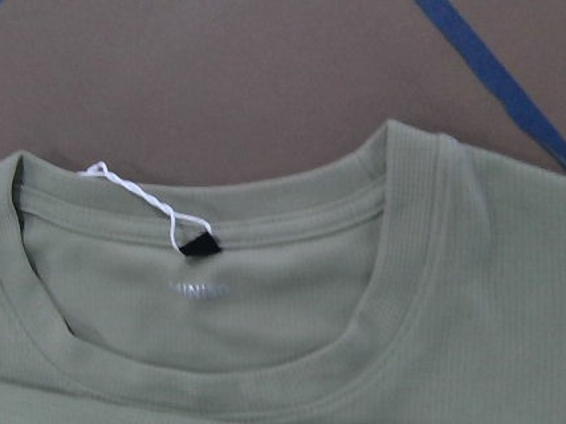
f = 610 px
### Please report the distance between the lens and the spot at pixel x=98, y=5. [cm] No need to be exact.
It's about 27 cm away.

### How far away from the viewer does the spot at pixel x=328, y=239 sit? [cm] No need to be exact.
Close to 25 cm.

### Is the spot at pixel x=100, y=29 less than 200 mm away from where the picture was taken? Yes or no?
no

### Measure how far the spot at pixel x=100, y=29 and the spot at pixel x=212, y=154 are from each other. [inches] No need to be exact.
~3 in

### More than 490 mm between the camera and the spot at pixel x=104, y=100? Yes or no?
no

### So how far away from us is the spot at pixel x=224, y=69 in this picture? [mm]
The depth is 262 mm.

